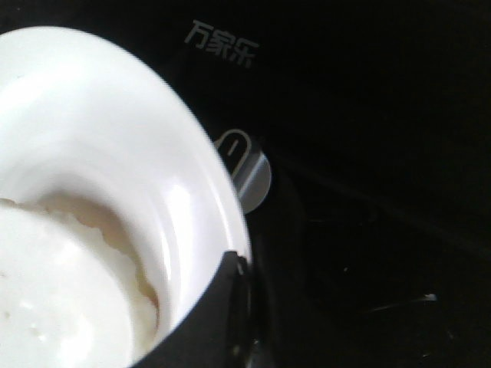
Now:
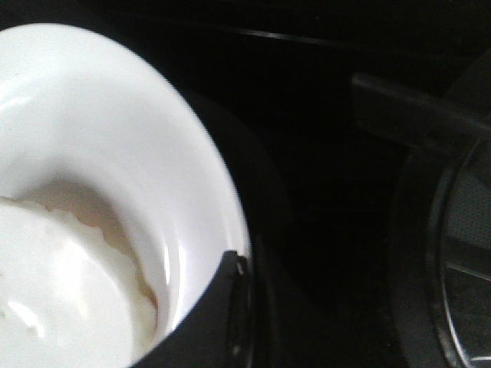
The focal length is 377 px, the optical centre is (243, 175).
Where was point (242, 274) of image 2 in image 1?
on the gripper
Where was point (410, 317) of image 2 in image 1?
out of view
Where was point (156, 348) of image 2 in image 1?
on the gripper
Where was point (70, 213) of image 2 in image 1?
moved
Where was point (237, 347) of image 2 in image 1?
on the gripper
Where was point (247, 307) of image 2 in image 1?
on the gripper
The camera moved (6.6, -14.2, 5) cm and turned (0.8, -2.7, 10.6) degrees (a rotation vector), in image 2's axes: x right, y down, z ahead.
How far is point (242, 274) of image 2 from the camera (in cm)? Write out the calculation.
Same point in image 1: it moves with the camera, so can't triangulate
Estimated depth: about 9.6 cm
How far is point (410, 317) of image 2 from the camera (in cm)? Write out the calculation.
Same point in image 1: out of view, so can't triangulate
Estimated depth: about 12.3 cm
